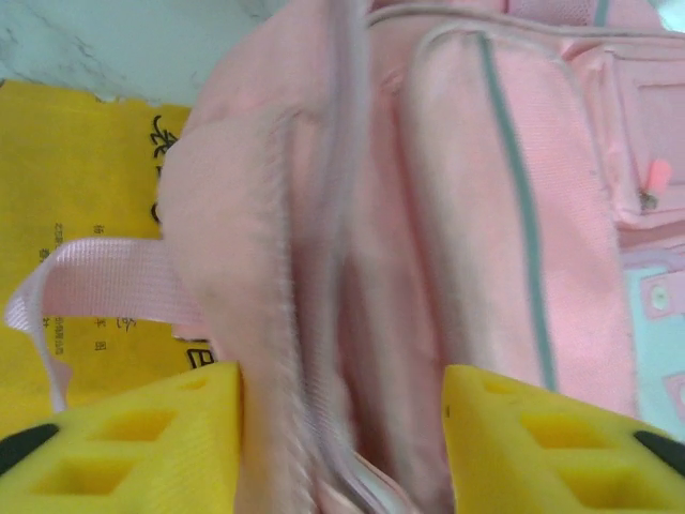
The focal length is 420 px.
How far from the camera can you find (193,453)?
6.4 cm

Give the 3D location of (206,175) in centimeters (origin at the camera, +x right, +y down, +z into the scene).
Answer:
(-3.0, -1.8, 9.4)

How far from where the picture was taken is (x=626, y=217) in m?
0.23

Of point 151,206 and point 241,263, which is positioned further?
point 151,206

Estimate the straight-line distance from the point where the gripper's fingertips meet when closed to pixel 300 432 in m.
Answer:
0.02

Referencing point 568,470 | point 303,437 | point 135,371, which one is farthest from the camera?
point 135,371

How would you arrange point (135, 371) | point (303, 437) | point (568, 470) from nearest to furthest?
point (568, 470), point (303, 437), point (135, 371)

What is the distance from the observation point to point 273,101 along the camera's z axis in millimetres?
98

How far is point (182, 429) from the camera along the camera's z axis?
0.06m

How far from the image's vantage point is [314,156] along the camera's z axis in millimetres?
92

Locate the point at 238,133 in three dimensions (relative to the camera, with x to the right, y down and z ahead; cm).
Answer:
(-2.3, -2.7, 9.3)

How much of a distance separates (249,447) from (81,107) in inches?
5.70

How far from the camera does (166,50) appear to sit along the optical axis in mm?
185

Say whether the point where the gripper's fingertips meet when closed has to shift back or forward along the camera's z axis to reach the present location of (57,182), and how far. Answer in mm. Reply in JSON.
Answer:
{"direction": "forward", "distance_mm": 55}

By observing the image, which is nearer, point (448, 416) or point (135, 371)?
point (448, 416)

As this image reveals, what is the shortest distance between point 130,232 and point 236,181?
94mm

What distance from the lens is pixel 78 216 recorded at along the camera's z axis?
0.15 m

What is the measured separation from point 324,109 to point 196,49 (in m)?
0.13

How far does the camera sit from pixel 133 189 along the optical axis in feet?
0.54

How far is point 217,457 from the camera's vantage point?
75 mm

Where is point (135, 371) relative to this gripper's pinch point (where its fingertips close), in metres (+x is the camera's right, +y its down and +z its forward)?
(-0.078, 0.014, 0.061)

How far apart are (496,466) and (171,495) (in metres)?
0.05

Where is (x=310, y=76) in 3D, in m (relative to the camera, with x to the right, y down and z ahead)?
(-0.007, -0.041, 0.097)

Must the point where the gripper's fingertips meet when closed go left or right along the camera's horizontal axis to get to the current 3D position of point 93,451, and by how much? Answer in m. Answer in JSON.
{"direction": "left", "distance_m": 0.036}

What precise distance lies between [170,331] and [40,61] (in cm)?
11.7
